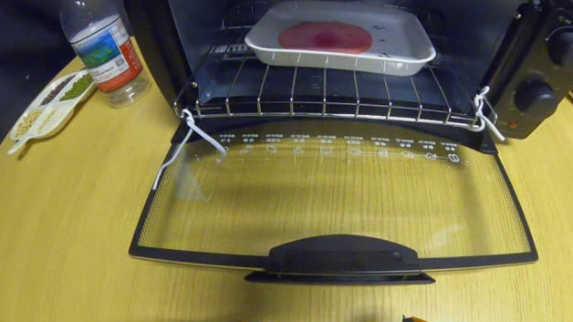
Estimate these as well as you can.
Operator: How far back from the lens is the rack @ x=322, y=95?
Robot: 24.1 centimeters or so.
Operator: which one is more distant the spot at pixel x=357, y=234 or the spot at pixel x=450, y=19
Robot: The spot at pixel x=450, y=19 is more distant.
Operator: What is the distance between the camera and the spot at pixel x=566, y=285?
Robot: The spot at pixel x=566, y=285 sits about 14.8 centimeters away.
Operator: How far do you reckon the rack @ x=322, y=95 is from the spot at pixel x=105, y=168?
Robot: It comes to 22.4 centimeters.
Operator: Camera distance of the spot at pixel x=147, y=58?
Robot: Depth: 21.1 centimeters.
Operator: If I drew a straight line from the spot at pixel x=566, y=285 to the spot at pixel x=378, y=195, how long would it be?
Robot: Looks like 19.9 centimeters.
